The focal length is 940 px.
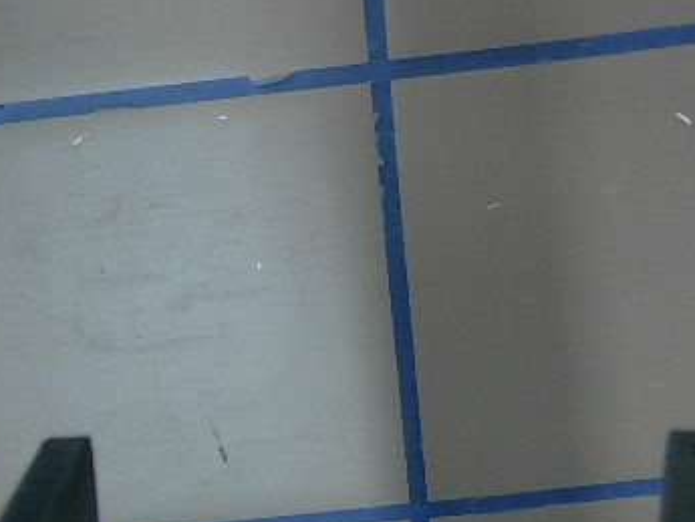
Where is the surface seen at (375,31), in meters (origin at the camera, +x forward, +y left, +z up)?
(0.454, -0.014, 0.112)

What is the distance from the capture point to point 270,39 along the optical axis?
0.45 meters

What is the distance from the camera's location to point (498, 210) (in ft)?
1.57

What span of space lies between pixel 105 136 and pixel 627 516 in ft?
1.13

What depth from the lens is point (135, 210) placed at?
47.3cm

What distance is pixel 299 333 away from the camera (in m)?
0.49

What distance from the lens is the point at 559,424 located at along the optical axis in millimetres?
510

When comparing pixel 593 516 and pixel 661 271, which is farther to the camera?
pixel 593 516

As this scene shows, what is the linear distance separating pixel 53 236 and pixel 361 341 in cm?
16.7

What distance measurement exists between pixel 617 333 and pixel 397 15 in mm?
200

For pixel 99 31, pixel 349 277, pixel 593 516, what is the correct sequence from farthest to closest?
pixel 593 516, pixel 349 277, pixel 99 31

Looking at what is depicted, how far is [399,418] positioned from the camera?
1.662ft

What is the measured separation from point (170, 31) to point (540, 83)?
18.3 cm

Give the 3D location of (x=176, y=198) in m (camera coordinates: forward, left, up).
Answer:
(0.472, 0.086, 0.032)

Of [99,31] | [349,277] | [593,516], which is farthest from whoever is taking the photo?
[593,516]

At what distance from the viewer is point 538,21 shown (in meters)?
0.46

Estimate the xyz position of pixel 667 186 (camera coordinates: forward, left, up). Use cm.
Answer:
(47.9, -16.1, 3.8)

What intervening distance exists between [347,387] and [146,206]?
142mm

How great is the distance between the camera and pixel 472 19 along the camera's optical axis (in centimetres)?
45.5

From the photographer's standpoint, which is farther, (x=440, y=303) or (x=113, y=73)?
(x=440, y=303)

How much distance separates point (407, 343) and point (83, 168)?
18.9 centimetres

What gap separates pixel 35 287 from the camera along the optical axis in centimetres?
48.1
